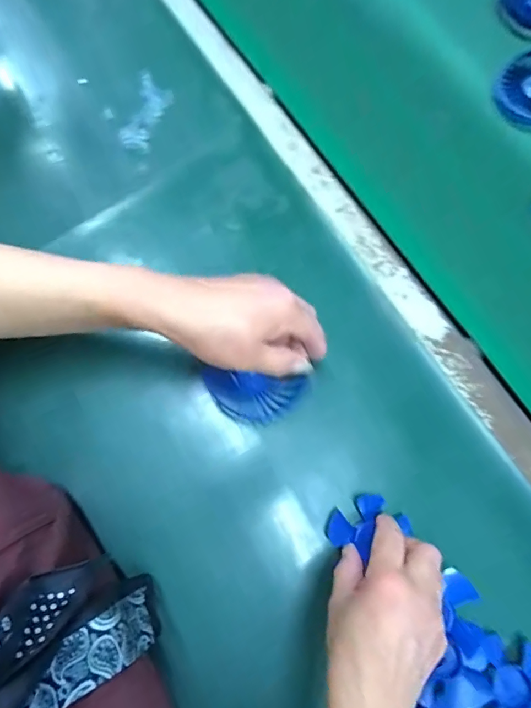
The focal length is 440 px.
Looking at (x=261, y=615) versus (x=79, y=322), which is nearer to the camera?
(x=79, y=322)

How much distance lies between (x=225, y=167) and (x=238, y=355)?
0.24 m

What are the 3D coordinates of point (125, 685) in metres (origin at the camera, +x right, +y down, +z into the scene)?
(-0.081, 0.193, 0.245)

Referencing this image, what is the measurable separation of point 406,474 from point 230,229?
294mm

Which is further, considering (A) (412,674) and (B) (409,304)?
(B) (409,304)

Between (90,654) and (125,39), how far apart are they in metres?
0.58

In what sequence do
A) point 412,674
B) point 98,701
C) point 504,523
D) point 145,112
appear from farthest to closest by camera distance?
point 145,112
point 504,523
point 412,674
point 98,701

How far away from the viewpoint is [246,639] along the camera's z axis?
406mm

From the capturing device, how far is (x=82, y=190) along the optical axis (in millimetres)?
609

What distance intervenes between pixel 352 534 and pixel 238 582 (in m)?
0.13

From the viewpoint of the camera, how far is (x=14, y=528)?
261 mm

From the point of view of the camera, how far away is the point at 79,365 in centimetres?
43.0

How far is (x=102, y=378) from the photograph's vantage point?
0.43 meters

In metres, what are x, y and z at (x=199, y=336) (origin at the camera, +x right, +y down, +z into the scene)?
(-0.045, -0.011, 0.297)

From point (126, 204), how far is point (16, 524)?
12.29 inches

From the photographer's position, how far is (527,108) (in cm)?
50.5

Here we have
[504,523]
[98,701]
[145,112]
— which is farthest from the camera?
[145,112]

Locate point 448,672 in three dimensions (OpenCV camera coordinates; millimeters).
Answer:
(143, 250, 338)

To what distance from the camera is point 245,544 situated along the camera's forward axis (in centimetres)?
43.0

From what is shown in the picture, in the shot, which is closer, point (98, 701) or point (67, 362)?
point (98, 701)

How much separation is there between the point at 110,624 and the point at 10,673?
6.5 centimetres

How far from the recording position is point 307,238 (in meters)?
0.44

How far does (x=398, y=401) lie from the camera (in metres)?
0.42
